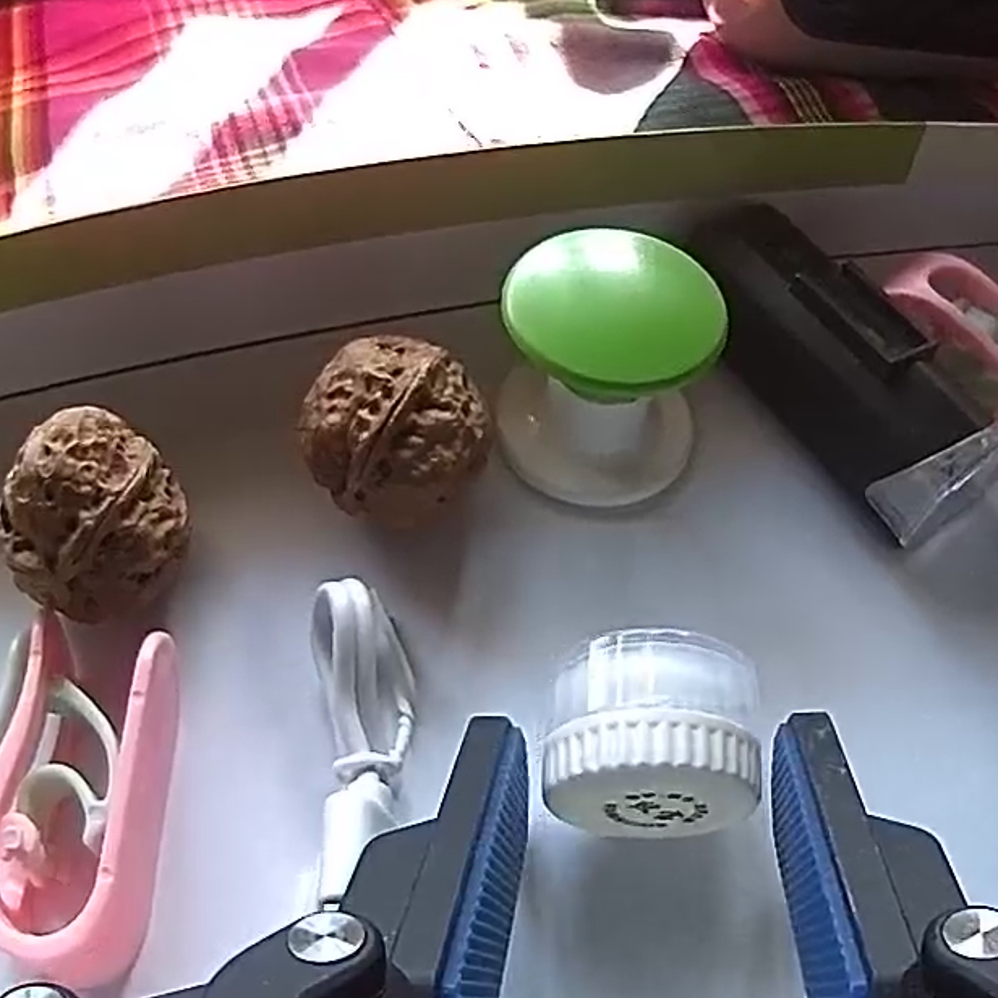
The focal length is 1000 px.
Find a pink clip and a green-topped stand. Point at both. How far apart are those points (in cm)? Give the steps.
Pink clip: at (55, 862), depth ≈ 10.2 cm
Green-topped stand: at (613, 321), depth ≈ 14.1 cm
Difference in the image plane ≈ 9.8 cm
Depth difference = 14.1 - 10.2 = 3.9 cm
Straight-line distance = sqrt(difference in the image plane^2 + depth difference^2) = sqrt(9.8^2 + 3.9^2) = 10.5 cm
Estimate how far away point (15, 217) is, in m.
0.182
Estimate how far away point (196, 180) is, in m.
0.194
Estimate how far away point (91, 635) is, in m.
0.124
